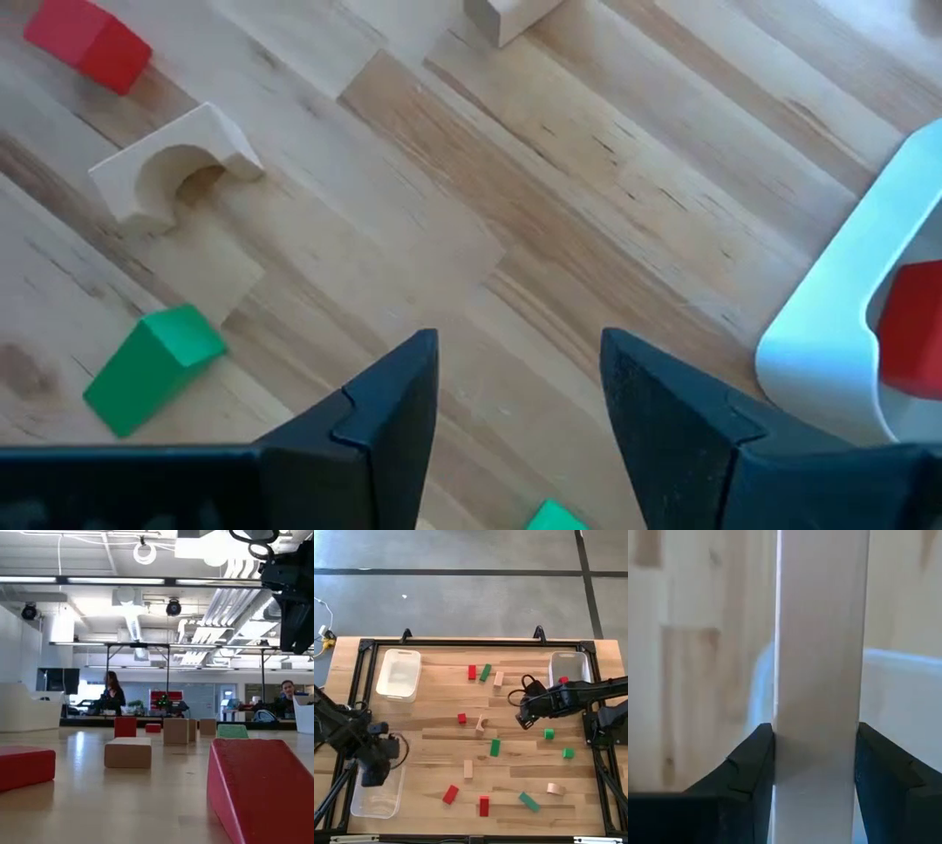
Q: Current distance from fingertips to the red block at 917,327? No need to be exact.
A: 9 inches.
